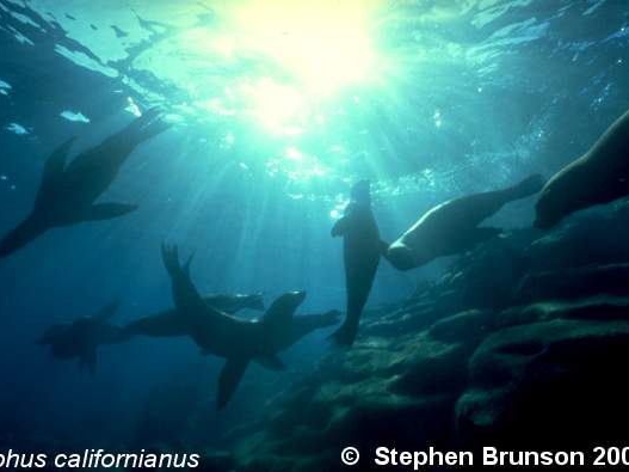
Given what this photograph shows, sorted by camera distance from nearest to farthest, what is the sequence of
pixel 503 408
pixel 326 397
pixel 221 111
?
pixel 503 408 < pixel 326 397 < pixel 221 111

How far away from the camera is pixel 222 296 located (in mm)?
10238

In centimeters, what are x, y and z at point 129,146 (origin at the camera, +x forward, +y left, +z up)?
(512, 213, 103)

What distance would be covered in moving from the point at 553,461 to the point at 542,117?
17.7m

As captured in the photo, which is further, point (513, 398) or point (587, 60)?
point (587, 60)

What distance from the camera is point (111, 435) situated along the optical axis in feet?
90.9

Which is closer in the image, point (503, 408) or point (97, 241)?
point (503, 408)

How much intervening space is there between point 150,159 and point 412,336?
15.3 metres

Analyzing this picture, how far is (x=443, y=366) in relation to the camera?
31.8 feet

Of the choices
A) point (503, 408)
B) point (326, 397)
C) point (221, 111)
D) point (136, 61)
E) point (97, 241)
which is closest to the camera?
point (503, 408)

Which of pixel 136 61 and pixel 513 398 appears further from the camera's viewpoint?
pixel 136 61

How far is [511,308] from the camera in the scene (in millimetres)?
10312

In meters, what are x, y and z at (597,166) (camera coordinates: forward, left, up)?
(5.53, -3.37, 0.83)

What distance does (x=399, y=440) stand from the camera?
839 cm

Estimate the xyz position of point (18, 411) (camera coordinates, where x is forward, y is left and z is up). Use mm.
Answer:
(40077, 26922, -15954)

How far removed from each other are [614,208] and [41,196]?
14764 mm

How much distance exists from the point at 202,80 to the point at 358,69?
535 cm

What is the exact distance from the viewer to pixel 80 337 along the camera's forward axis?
10427 millimetres

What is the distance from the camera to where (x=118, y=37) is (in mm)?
13259

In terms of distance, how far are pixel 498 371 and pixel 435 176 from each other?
19.6 m

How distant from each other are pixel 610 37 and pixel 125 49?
15513mm

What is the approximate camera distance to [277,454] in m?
10.4

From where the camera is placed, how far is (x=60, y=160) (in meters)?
5.07
